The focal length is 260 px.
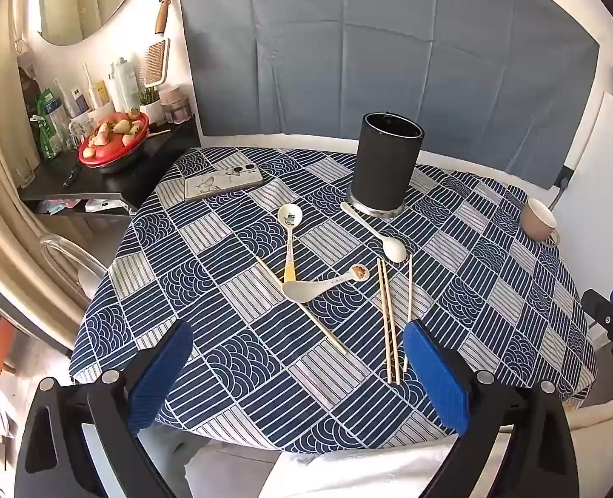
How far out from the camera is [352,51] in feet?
1.511

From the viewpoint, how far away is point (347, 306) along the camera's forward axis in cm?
35.1

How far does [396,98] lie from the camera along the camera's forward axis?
53.4cm

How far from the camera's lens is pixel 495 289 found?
1.218 feet

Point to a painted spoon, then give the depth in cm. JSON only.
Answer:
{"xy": [290, 240], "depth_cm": 40.6}

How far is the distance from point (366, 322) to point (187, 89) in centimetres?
69.6

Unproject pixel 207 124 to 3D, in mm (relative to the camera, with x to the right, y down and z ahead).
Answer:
(-275, -352, 641)

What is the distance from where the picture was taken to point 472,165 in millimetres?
629

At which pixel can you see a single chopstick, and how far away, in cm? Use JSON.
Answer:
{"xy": [409, 308], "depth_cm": 34.7}

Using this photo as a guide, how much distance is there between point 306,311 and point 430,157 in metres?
0.568

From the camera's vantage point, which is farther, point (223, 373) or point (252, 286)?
point (252, 286)

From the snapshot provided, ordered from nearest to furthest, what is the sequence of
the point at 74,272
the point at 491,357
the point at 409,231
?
1. the point at 491,357
2. the point at 409,231
3. the point at 74,272

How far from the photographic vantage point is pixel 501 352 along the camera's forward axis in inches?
11.71

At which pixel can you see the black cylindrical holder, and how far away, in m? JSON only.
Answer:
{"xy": [387, 167], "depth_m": 0.394}

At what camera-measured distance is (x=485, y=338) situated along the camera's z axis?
1.033 ft

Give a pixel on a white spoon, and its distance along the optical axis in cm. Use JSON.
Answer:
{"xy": [376, 233], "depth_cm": 43.1}

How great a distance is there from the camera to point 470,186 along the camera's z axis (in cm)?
56.1

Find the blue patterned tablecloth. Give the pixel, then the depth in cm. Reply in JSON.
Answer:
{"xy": [489, 312], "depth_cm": 34.3}

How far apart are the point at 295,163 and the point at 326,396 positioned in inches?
18.61

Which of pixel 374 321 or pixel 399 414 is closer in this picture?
pixel 399 414

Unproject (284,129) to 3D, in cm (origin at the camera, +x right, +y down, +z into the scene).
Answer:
(-5.6, -31.6, 64.4)

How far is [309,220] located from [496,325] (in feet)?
1.209
